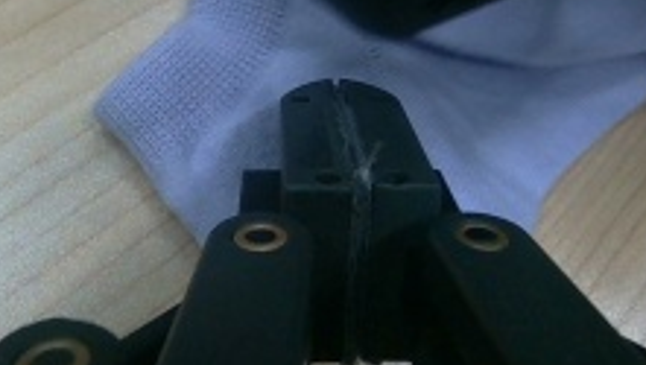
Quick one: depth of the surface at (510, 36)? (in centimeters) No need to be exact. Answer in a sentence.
The camera sees the surface at (510, 36) at a depth of 13 cm.
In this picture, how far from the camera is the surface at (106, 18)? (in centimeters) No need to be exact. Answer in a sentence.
From the viewpoint of this photo, the surface at (106, 18) is 12 cm away.
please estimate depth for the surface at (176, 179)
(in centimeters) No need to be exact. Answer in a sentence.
Relative to the camera, the surface at (176, 179) sits at a depth of 10 cm.
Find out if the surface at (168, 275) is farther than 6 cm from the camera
Yep
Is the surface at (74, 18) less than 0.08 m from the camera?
Nope
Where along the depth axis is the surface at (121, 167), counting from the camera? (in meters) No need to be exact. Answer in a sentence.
In this image, the depth of the surface at (121, 167) is roughly 0.11 m.
